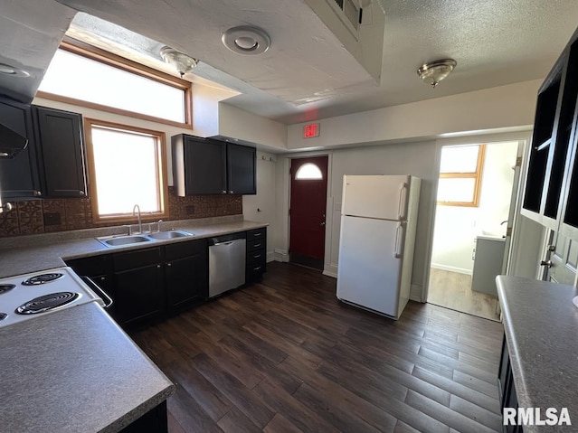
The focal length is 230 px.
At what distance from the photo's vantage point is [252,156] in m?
3.64

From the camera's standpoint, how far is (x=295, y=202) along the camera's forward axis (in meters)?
4.37

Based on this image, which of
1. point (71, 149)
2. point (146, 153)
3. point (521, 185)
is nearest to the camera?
point (71, 149)

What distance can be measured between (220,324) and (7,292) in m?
1.65

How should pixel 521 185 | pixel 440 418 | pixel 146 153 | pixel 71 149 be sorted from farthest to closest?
pixel 146 153 > pixel 521 185 > pixel 71 149 > pixel 440 418

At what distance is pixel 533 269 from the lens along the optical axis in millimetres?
2442

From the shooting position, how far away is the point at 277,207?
4614mm

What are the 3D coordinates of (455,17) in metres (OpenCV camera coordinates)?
(0.99, -1.18, 1.35)

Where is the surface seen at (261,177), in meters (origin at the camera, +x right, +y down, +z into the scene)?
(-0.51, -0.74, 4.28)

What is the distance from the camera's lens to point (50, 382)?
689 mm

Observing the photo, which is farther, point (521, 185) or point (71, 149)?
point (521, 185)

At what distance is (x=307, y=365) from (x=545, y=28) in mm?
2904

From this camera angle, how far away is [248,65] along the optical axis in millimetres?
1292

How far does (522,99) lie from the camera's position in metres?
2.17

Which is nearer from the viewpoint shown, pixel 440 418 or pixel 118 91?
pixel 440 418

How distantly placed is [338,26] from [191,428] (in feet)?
7.81

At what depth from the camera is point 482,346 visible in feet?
7.26

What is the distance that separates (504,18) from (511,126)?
4.28ft

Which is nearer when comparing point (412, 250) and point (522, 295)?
point (522, 295)

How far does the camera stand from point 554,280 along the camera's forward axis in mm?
1654

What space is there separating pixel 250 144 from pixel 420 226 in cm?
271

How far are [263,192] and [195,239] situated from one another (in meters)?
1.89

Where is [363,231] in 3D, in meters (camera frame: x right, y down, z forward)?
(0.90, 0.19, 2.77)
